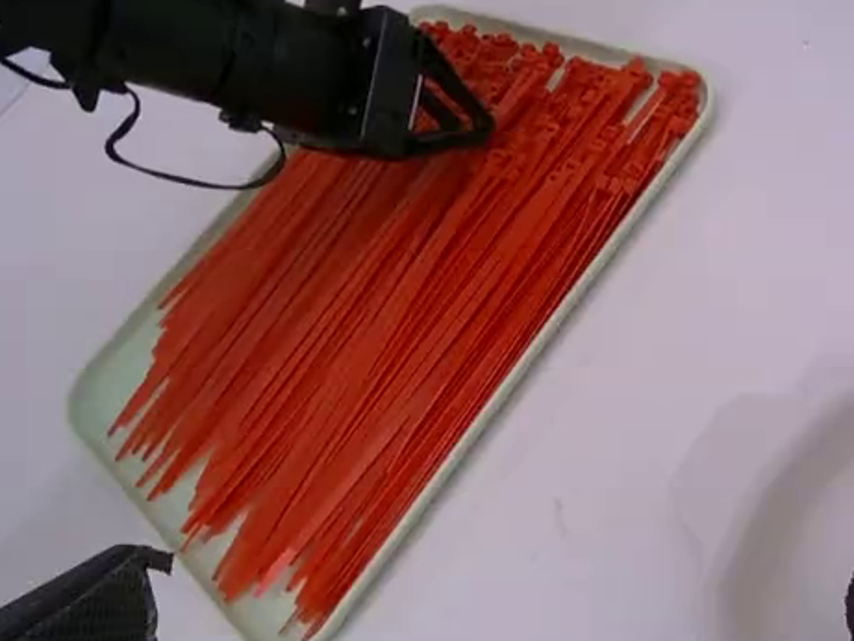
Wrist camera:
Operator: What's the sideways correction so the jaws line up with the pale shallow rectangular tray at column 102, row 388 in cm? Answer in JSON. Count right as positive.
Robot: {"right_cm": -25.7}
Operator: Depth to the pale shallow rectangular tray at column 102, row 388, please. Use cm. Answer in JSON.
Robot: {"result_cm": 46.1}
